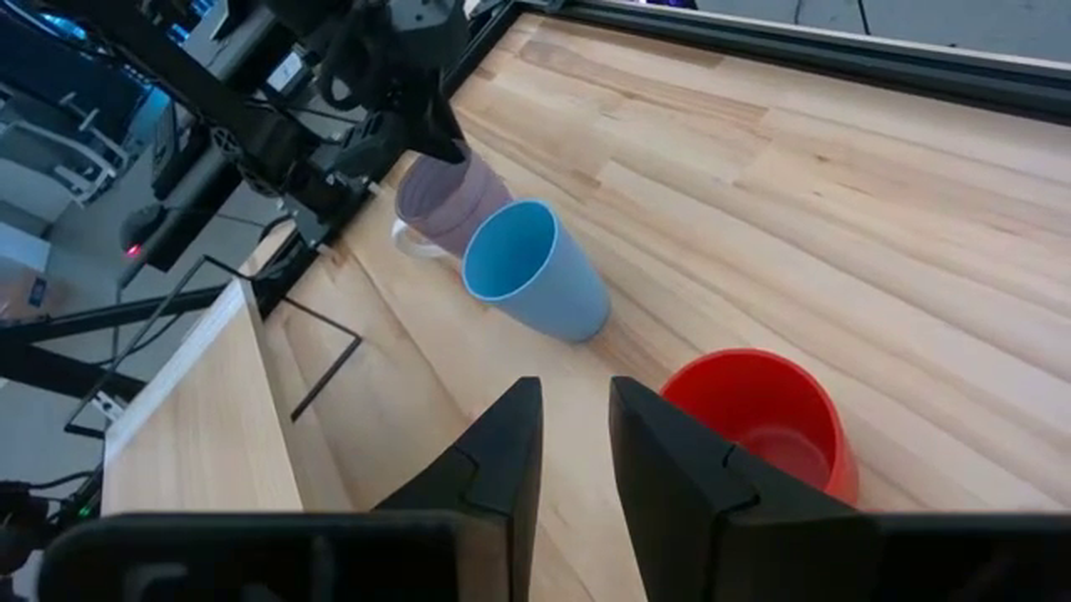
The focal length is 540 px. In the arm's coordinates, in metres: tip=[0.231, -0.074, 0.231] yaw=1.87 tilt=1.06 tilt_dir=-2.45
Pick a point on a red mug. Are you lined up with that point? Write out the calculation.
Red mug: at (742, 390)
Going straight down, the gripper lands at: (818, 557)
Error right in the picture: about -0.007 m
Error up in the picture: about 0.074 m
Picture right, in the arm's axes = (cos(yaw), sin(yaw)) = (cos(1.87), sin(1.87)) = (-0.295, 0.956)
Picture up, in the arm's axes = (-sin(yaw), cos(yaw)) = (-0.956, -0.295)
Move = error right * picture right + error up * picture up = -0.007 * (-0.295, 0.956) + 0.074 * (-0.956, -0.295) = (-0.069, -0.029) m
Target = tip + move = (0.231, -0.074) + (-0.069, -0.029) = (0.162, -0.103) m
Distance to move = sqrt((-0.069)^2 + (-0.029)^2) = 0.075 m
Lined up (within 0.02 m)? 0.075 >= 0.02, so no
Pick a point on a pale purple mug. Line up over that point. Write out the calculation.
Pale purple mug: at (452, 194)
Going straight down, the gripper lands at: (818, 557)
Error right in the picture: about -0.183 m
Error up in the picture: about 0.270 m
Picture right, in the arm's axes = (cos(yaw), sin(yaw)) = (cos(1.87), sin(1.87)) = (-0.295, 0.956)
Picture up, in the arm's axes = (-sin(yaw), cos(yaw)) = (-0.956, -0.295)
Move = error right * picture right + error up * picture up = -0.183 * (-0.295, 0.956) + 0.270 * (-0.956, -0.295) = (-0.204, -0.255) m
Target = tip + move = (0.231, -0.074) + (-0.204, -0.255) = (0.027, -0.329) m
Distance to move = sqrt((-0.204)^2 + (-0.255)^2) = 0.327 m
Already lined up (within 0.02 m)? 0.327 >= 0.02, so no
